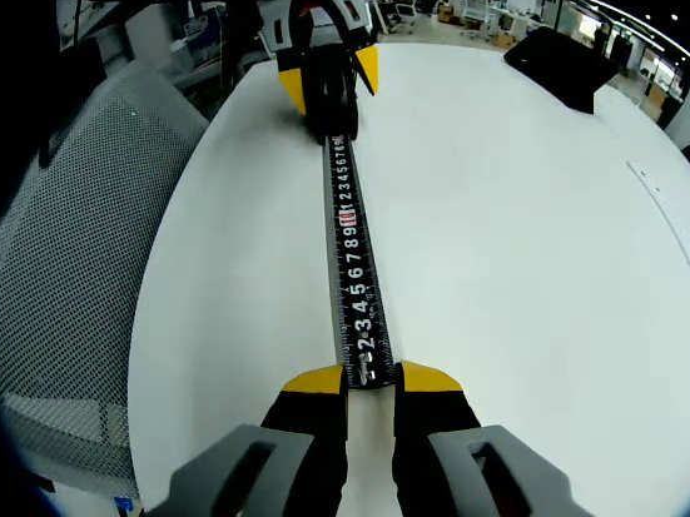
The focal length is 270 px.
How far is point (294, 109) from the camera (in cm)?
29.0
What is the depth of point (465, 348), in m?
0.131
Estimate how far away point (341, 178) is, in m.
0.198
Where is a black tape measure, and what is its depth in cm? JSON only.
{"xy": [367, 361], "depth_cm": 11.7}
